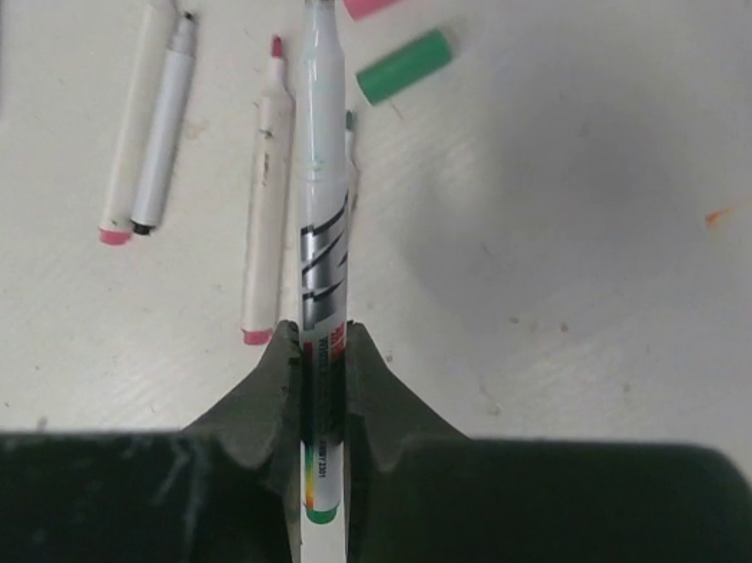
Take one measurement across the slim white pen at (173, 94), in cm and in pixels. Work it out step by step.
True span ≈ 8.5 cm
Opposite edges: (142, 235), (191, 15)
Span in pixels = √((191 - 142)² + (235 - 15)²) = 225 px
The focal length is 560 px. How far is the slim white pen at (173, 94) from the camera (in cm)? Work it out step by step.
Depth = focal length × true span / span in pixels = 560 × 8.5 / 225 = 21.2 cm
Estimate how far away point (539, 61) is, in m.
0.178
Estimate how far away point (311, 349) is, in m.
0.114
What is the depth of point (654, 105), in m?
0.172
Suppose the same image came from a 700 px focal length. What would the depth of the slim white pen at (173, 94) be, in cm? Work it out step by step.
Depth = focal length × true span / span in pixels = 700 × 8.5 / 225 = 26.4 cm
